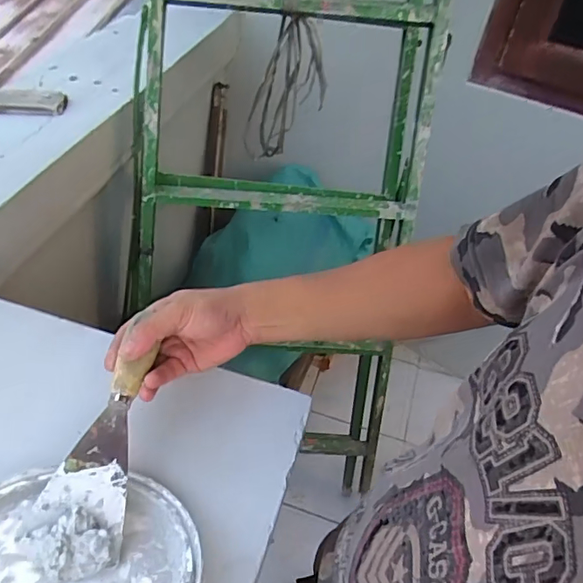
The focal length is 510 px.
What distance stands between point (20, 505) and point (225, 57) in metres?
1.167

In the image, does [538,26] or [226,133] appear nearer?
[538,26]

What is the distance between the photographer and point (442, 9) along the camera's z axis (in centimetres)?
82.3

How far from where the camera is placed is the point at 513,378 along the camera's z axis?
10.08 inches

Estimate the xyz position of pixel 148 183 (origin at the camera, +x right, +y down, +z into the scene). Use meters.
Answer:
(-0.244, -0.179, 0.856)

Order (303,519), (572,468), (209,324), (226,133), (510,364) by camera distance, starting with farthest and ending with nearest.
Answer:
(226,133) → (303,519) → (209,324) → (510,364) → (572,468)

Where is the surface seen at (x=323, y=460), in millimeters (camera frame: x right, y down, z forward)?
(84, 453, 1325)

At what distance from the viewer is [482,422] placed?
0.265 m

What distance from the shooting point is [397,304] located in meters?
0.448

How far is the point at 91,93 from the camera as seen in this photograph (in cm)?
88.5

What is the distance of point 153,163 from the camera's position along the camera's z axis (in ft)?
2.766

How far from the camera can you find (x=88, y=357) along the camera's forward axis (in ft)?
1.649

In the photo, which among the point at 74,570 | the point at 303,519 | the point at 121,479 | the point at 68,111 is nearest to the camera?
the point at 74,570

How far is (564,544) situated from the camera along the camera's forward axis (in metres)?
0.196

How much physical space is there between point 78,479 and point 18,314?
0.774 ft

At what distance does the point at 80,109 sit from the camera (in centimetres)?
84.6

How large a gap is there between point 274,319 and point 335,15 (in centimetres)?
57.9

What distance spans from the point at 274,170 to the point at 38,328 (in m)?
1.043

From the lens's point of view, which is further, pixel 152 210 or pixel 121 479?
pixel 152 210

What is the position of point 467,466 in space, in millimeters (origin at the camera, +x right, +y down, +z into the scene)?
(91, 92, 264)

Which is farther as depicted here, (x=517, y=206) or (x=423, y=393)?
(x=423, y=393)

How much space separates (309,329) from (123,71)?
0.837 metres

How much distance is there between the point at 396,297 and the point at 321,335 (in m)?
0.074
